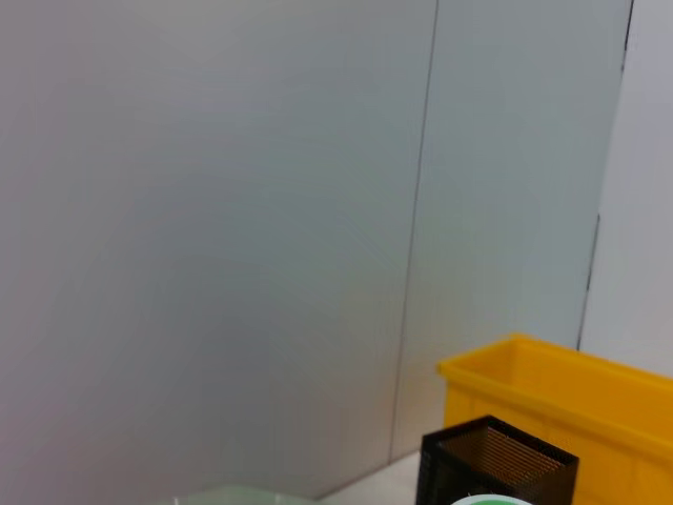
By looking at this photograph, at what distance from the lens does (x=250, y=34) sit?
1.318ft

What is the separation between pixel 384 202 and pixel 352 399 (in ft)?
0.552

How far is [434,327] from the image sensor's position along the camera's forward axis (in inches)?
24.11

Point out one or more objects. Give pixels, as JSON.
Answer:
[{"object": "bin", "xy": [546, 399]}]

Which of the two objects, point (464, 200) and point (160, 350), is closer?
point (160, 350)

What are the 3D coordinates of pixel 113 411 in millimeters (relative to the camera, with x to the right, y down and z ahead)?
(-128, 93, 383)

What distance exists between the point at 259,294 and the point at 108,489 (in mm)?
153

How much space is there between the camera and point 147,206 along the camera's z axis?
37.3cm

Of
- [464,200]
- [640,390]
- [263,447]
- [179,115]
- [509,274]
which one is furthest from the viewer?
[509,274]

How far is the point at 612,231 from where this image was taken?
0.839m

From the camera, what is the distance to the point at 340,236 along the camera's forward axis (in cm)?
49.4

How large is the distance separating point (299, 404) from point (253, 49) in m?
0.262

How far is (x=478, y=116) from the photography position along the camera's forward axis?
60.1 cm

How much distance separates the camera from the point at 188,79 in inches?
14.83

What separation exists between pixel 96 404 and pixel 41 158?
0.474 ft

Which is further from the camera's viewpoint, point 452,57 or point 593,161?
point 593,161

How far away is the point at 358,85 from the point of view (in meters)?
0.478

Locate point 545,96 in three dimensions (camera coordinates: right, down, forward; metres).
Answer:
(0.229, -0.169, 0.685)
